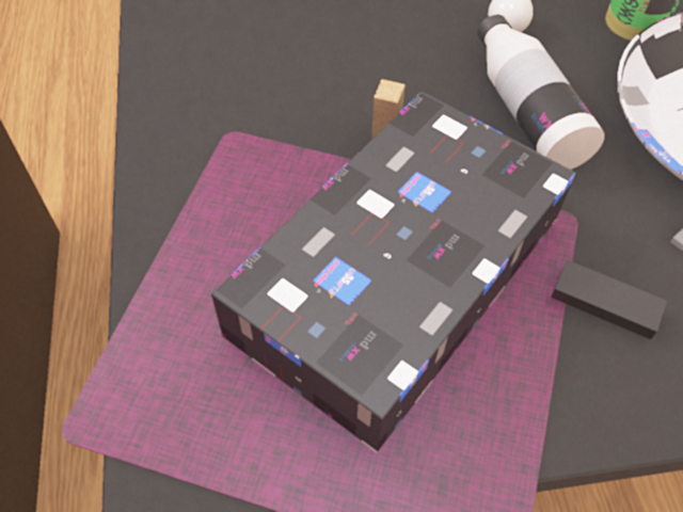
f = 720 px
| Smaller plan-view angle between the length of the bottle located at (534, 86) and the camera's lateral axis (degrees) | 72 |
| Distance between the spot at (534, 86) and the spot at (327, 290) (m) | 0.28 |
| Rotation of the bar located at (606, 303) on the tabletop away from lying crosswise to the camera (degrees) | 28 |
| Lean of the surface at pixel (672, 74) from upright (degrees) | 90 |
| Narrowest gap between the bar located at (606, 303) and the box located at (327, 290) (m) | 0.03 |
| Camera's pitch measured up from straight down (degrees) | 34 |
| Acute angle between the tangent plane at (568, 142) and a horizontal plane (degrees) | 90 |
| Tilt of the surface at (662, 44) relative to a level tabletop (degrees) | 33 |
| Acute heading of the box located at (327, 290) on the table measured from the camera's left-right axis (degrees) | 52 |
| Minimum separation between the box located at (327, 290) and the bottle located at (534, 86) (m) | 0.03 |
